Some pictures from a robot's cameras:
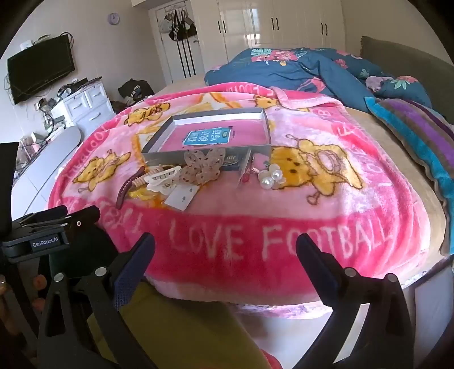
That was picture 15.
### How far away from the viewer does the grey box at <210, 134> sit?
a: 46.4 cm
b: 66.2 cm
a

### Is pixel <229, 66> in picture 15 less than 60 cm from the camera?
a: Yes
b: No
b

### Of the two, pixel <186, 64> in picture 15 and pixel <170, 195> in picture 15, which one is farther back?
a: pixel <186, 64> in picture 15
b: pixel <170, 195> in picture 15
a

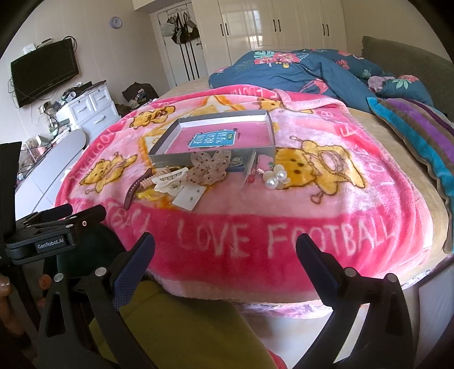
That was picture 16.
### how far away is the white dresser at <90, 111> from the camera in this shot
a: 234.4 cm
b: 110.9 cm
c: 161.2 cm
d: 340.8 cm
b

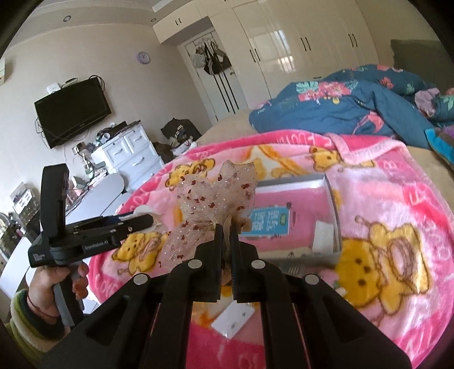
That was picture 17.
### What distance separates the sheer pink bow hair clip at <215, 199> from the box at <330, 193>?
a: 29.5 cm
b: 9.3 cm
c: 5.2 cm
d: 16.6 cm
a

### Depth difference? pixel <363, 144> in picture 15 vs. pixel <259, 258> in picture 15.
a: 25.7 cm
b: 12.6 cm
b

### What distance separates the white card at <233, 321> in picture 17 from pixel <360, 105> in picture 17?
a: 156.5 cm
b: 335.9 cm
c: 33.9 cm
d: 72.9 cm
d

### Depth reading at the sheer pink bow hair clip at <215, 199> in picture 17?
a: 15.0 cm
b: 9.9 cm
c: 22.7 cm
a

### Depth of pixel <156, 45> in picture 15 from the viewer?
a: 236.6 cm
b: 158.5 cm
a

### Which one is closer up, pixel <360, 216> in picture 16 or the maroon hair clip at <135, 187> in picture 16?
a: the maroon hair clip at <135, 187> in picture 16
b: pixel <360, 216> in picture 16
b

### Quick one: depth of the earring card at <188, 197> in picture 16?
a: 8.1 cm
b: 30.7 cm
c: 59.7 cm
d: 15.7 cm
b

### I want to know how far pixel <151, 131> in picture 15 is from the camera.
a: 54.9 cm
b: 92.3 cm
a

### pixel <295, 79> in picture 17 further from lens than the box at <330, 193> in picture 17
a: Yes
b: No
a

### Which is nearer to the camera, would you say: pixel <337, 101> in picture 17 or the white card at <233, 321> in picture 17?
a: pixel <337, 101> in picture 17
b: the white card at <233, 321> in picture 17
b

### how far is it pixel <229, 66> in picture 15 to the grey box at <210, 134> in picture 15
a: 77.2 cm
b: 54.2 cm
b

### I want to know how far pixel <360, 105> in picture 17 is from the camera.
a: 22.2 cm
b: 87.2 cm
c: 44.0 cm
c

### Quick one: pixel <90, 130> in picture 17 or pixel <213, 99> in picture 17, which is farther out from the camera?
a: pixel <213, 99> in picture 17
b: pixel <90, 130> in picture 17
a

